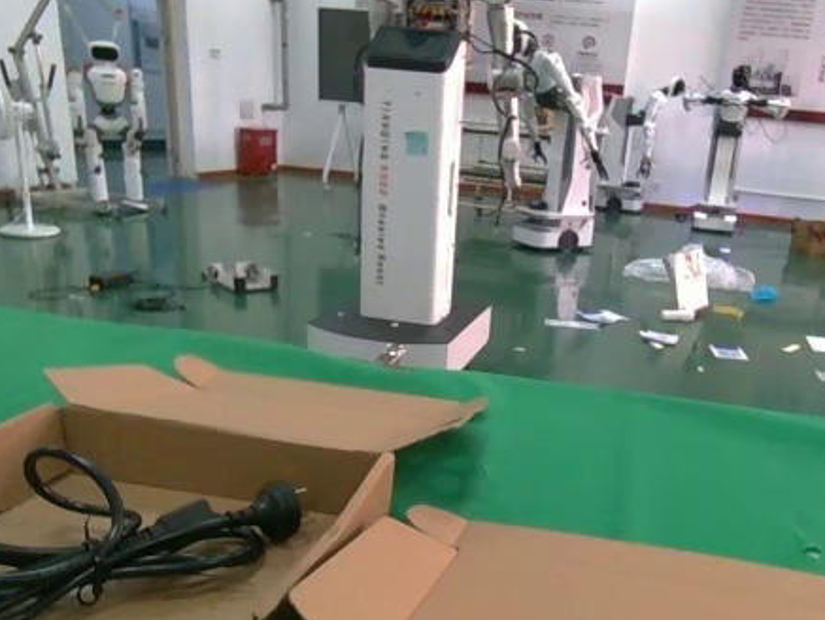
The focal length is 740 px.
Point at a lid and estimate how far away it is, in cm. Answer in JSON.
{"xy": [312, 413], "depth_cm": 58.7}
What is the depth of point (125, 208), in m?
5.288
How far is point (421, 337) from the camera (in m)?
2.501
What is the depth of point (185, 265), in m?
4.161
